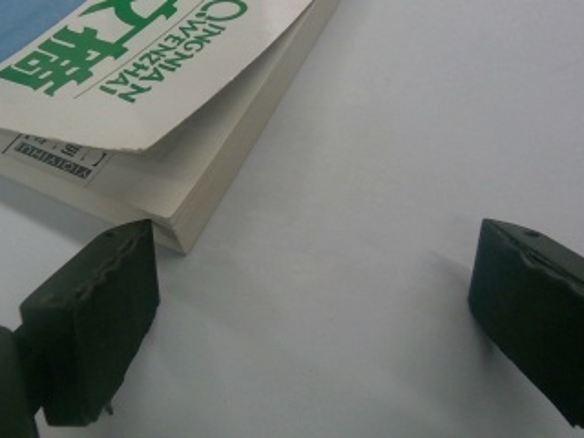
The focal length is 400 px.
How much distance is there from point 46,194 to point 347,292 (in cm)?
9.1

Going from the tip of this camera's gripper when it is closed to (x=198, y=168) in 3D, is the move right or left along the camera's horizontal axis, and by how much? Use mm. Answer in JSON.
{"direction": "left", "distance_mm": 28}

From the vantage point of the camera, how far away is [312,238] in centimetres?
11.1

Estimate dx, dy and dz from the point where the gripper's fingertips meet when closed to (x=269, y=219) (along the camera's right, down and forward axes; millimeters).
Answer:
(-11, -6, 0)

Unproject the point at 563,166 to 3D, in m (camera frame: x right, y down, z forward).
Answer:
(0.083, -0.016, 0.124)

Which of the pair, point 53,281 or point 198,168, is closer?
point 53,281

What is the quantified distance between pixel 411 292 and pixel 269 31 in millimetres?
84

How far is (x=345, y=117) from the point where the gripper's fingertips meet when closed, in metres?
0.046

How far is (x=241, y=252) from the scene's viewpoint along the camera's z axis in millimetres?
108

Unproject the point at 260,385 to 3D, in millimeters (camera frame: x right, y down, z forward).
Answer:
(-7, 39, 92)

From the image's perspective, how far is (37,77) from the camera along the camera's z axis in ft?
0.342

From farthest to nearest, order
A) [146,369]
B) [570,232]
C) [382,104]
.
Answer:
[382,104], [570,232], [146,369]

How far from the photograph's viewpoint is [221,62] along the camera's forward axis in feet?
0.348

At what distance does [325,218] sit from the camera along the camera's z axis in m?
0.114

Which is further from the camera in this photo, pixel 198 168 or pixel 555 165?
pixel 555 165

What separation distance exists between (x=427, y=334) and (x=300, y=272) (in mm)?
35

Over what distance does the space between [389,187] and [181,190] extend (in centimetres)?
6.1

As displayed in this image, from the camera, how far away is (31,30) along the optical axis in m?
0.120

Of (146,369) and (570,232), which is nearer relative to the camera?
(146,369)

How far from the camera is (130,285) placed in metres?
0.074

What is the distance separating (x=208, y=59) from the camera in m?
0.107

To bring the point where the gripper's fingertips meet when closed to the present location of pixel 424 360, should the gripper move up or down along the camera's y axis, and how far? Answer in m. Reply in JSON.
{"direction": "down", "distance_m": 0.027}

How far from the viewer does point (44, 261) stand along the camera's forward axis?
105mm

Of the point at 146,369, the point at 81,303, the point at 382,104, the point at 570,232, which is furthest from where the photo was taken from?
the point at 382,104

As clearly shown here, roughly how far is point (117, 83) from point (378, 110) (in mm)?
81

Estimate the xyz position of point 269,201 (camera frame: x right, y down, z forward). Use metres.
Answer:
(-0.007, -0.005, 0.116)

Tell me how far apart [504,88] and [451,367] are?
9.9 centimetres
